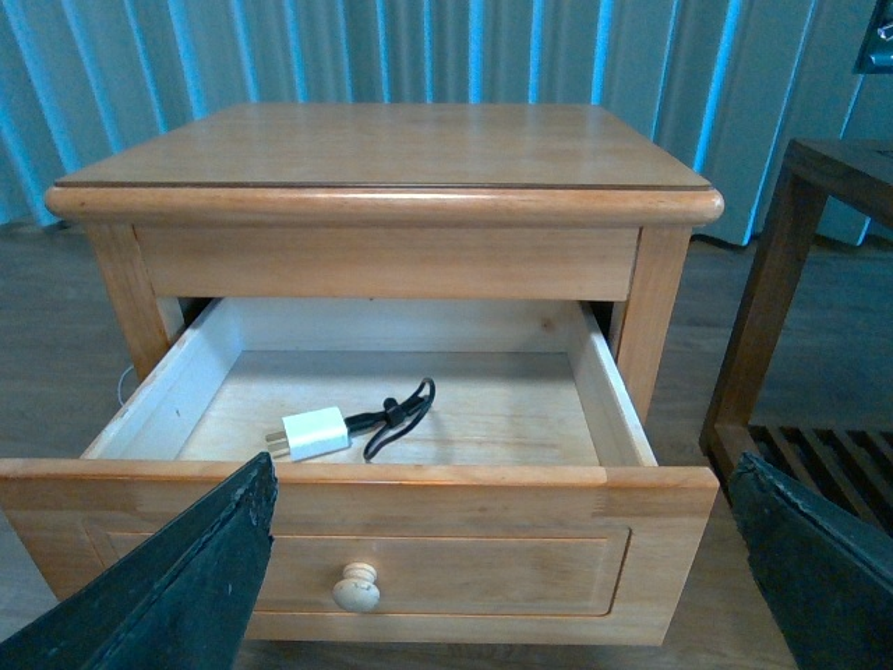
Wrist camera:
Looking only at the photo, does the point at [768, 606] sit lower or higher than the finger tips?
lower
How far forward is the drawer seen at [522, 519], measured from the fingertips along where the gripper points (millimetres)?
124mm
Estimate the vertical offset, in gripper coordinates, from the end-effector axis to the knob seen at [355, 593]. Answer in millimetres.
down by 190mm
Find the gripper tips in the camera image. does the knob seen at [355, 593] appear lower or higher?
lower
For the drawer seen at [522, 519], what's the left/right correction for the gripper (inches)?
right by 1.2in
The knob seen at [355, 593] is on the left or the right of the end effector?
left
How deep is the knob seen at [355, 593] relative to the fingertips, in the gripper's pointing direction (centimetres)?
10.9cm
